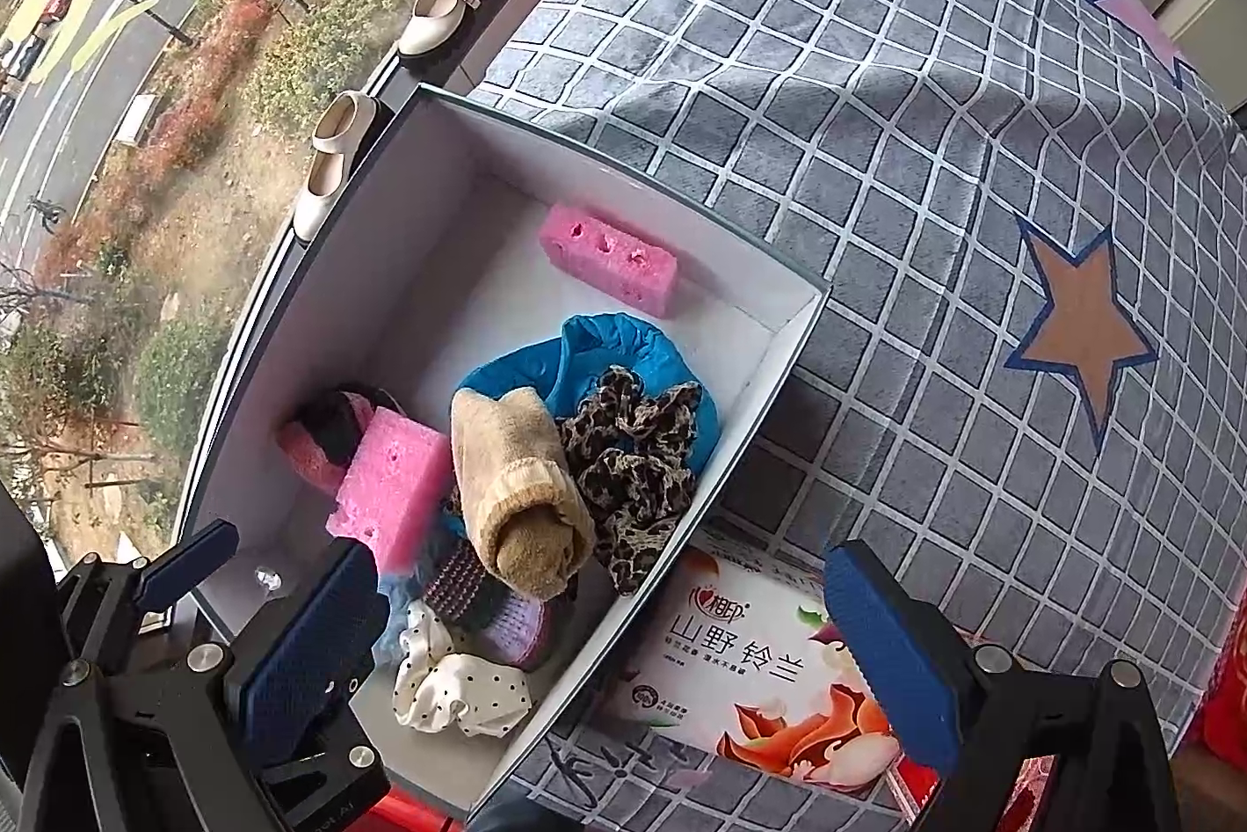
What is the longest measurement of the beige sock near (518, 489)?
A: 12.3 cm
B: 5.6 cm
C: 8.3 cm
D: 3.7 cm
C: 8.3 cm
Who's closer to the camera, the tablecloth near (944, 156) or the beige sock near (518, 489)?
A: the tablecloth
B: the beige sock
B: the beige sock
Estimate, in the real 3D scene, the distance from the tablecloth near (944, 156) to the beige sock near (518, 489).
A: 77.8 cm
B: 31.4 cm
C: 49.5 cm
B: 31.4 cm
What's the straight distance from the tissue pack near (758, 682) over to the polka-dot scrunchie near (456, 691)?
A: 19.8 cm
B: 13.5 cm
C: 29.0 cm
B: 13.5 cm
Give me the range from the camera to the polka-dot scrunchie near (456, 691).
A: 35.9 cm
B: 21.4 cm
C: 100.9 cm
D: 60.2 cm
B: 21.4 cm
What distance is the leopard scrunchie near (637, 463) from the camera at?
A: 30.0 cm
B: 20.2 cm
B: 20.2 cm
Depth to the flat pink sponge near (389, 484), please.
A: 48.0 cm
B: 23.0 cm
B: 23.0 cm
